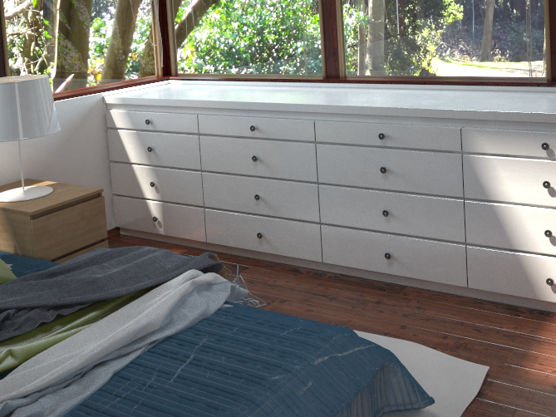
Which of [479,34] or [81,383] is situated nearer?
[81,383]

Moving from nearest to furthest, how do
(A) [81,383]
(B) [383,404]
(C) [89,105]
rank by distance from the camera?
(A) [81,383] → (B) [383,404] → (C) [89,105]

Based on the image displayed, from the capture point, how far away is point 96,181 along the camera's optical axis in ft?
15.0

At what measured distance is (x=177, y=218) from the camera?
439 centimetres

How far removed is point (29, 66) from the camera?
421 centimetres

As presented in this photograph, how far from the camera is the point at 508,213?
321cm

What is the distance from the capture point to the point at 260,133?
3875 millimetres

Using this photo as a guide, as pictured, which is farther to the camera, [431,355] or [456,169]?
[456,169]

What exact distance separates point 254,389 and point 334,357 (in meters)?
0.32

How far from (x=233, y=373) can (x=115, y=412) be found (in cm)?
36

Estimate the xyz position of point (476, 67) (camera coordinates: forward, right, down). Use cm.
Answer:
(382, 107, -75)

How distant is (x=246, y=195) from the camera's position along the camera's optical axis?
4.04 m

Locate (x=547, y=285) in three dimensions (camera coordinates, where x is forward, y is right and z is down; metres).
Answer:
(3.21, 1.16, 0.33)

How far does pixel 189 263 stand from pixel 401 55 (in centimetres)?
187

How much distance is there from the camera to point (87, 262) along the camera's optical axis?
9.84 ft

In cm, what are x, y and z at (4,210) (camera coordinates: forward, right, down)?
(358, -129, 0)

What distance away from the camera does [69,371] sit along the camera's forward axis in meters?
2.31

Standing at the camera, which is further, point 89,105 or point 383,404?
point 89,105

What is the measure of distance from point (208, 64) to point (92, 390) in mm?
2977

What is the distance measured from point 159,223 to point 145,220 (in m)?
0.12

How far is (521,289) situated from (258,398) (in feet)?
5.06

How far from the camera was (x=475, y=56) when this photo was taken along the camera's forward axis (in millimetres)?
3803

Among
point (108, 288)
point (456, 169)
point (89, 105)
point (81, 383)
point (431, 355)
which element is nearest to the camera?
point (81, 383)
